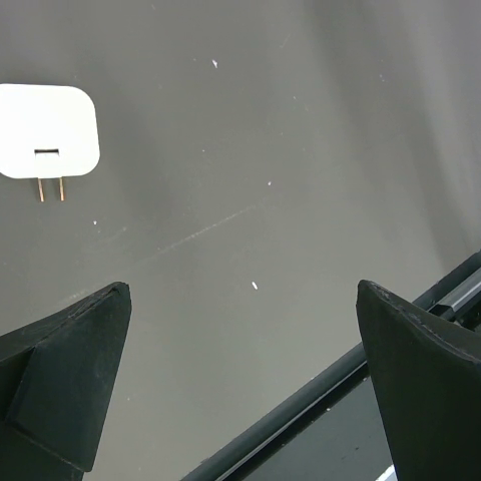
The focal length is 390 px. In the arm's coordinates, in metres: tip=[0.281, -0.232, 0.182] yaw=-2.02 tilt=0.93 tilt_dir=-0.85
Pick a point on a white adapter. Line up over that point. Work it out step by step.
White adapter: at (41, 135)
Going straight down, the gripper lands at: (143, 259)
Gap right in the picture ≈ -0.068 m
Gap up in the picture ≈ 0.083 m
Picture right, in the arm's axes = (cos(yaw), sin(yaw)) = (cos(-2.02), sin(-2.02)) = (-0.434, -0.901)
Picture up, in the arm's axes = (-sin(yaw), cos(yaw)) = (0.901, -0.434)
Move = gap right × picture right + gap up × picture up = -0.068 × (-0.434, -0.901) + 0.083 × (0.901, -0.434) = (0.104, 0.025) m
Target = tip + move = (0.281, -0.232) + (0.104, 0.025) = (0.385, -0.207) m
Length of the move = √(0.104² + 0.025²) = 0.107 m
Lined up before moving (within 0.02 m)? 0.107 ≥ 0.02, so no
